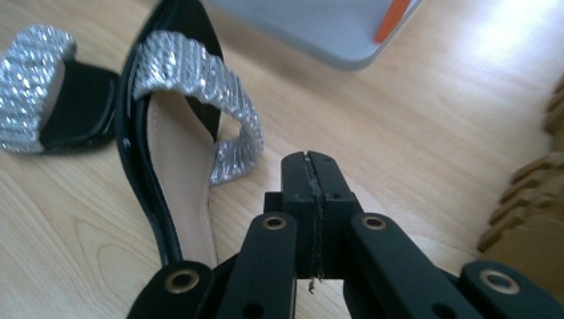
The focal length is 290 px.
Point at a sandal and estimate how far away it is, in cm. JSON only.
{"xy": [178, 85], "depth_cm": 12.1}
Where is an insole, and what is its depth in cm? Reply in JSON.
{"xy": [178, 137], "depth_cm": 15.3}
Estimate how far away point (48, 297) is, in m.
0.173
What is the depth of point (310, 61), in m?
0.246
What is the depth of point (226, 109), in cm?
14.0
